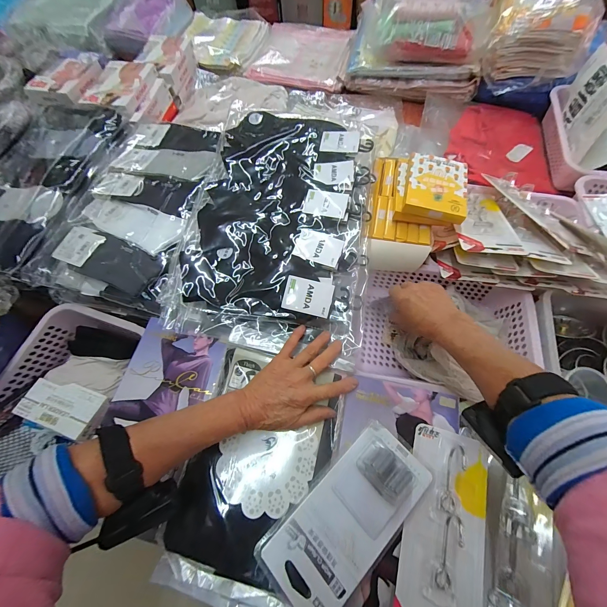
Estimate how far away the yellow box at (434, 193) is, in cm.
44.6
